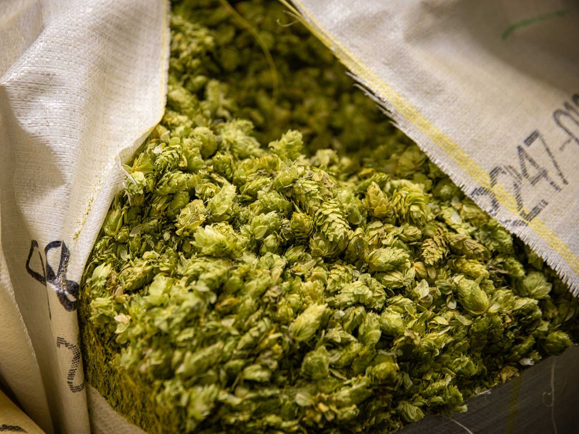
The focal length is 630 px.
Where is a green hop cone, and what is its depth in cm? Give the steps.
Location: (471, 295)
Edge pixels: (456, 276), (484, 312)
Apparent size = √((484 − 456)² + (312 − 276)²) = 46 px
True size ≈ 3.2 cm
Distance = focal length × true size / apparent size = 630 × 3.2 / 46 = 43.8 cm
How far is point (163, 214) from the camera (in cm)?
44.2
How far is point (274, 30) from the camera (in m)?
0.589
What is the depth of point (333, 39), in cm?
51.1
